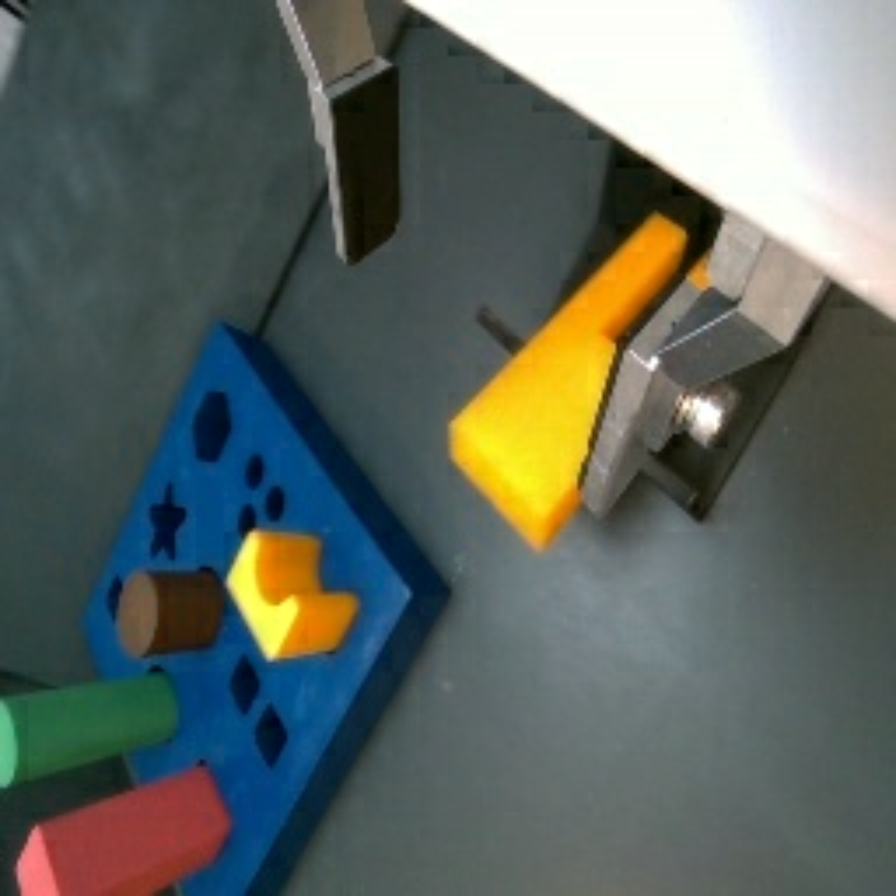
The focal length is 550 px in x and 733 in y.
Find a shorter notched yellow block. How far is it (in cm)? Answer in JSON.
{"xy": [274, 579], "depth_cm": 30.4}
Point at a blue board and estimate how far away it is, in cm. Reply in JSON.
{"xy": [243, 449], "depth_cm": 37.9}
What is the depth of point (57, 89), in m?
0.379
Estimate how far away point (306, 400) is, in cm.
41.5
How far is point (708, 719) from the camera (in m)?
0.271
